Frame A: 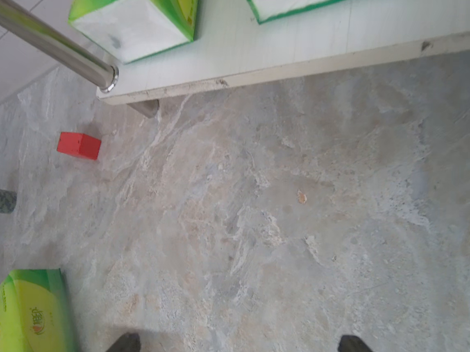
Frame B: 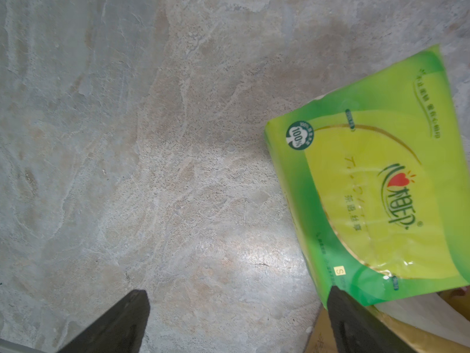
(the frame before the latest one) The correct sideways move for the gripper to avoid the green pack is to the right.
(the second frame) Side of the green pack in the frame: right.
